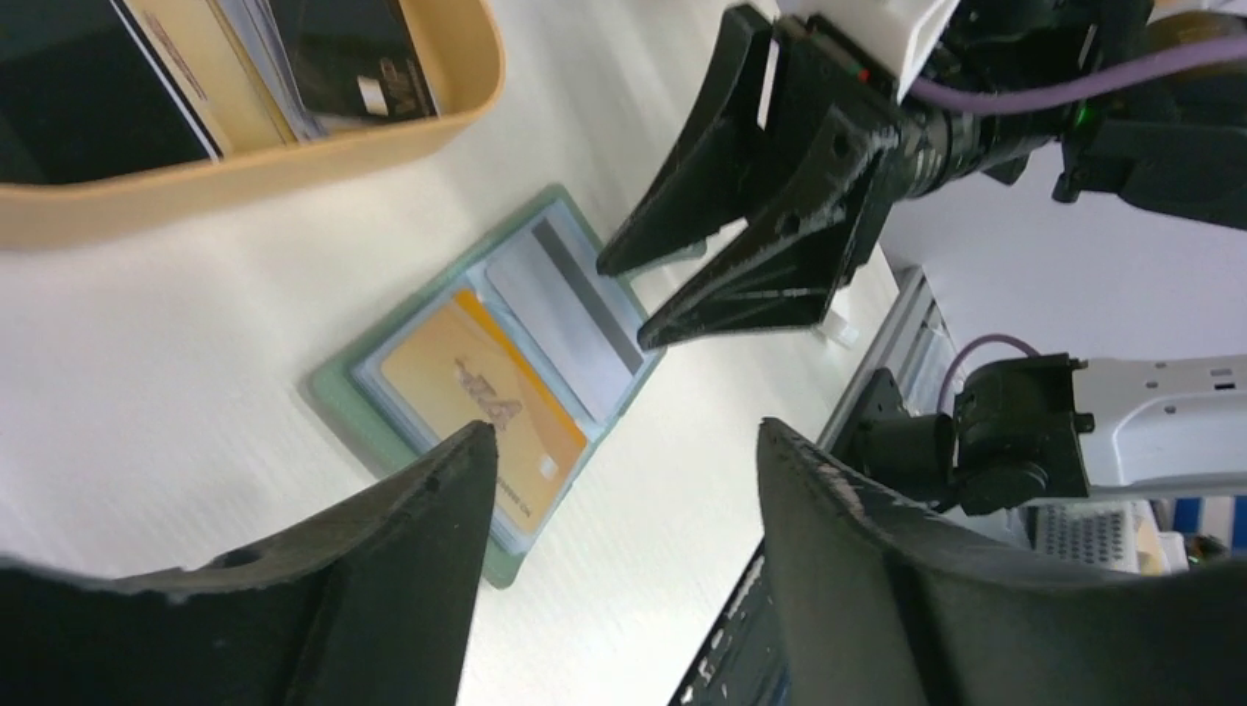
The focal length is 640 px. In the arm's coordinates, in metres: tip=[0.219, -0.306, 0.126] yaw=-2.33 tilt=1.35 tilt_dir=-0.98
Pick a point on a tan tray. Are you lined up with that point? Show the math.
Tan tray: pixel (53, 216)
Where the gripper would land if lowered straight down: (406, 493)
Gap right in the picture ≈ -0.110 m
Gap up in the picture ≈ 0.050 m
Picture right, in the arm's axes = (cos(yaw), sin(yaw)) = (cos(-2.33), sin(-2.33)) = (-0.688, -0.725)
Picture up, in the arm's axes = (-sin(yaw), cos(yaw)) = (0.725, -0.688)
Move = gap right × picture right + gap up × picture up = -0.110 × (-0.688, -0.725) + 0.050 × (0.725, -0.688) = (0.112, 0.045) m
New position = tip + move = (0.219, -0.306) + (0.112, 0.045) = (0.331, -0.261) m
Distance to move = √(0.112² + 0.045²) = 0.121 m
Lined up (within 0.02 m)? 0.121 ≥ 0.02, so no
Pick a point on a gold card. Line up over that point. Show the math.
Gold card: pixel (456, 371)
Where the gripper would land if lowered straight down: (406, 493)
Gap right in the picture ≈ 0.007 m
Gap up in the picture ≈ 0.044 m
Picture right, in the arm's axes = (cos(yaw), sin(yaw)) = (cos(-2.33), sin(-2.33)) = (-0.688, -0.725)
Picture up, in the arm's axes = (-sin(yaw), cos(yaw)) = (0.725, -0.688)
Move = gap right × picture right + gap up × picture up = 0.007 × (-0.688, -0.725) + 0.044 × (0.725, -0.688) = (0.027, -0.035) m
New position = tip + move = (0.219, -0.306) + (0.027, -0.035) = (0.246, -0.341) m
Distance to move = √(0.027² + (-0.035)²) = 0.044 m
Lined up before moving (within 0.02 m)? 0.044 ≥ 0.02, so no
